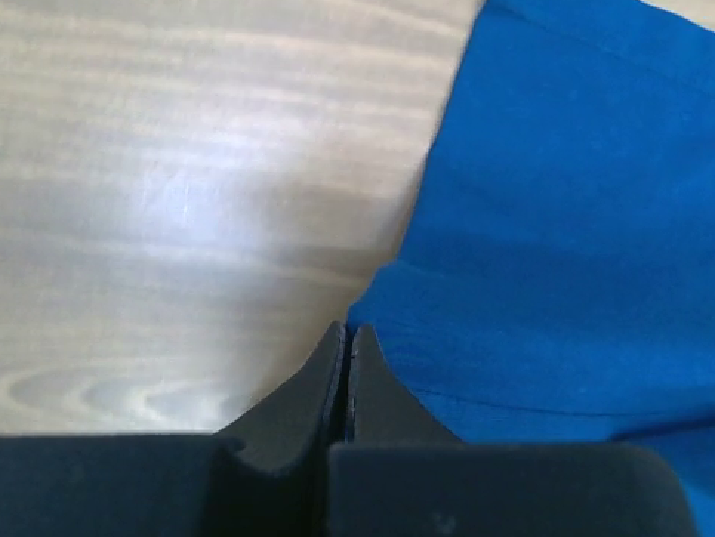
Tell me the distance between the camera and the spot at (x=511, y=116).
roughly 8.8 in
What is the distance between the camera and the spot at (x=202, y=376)?
roughly 8.8 in
What's the camera's distance to the blue hem at pixel (x=638, y=227)?
roughly 9.2 in
how far between the spot at (x=567, y=15) and the spot at (x=511, y=116)
roughly 1.8 in
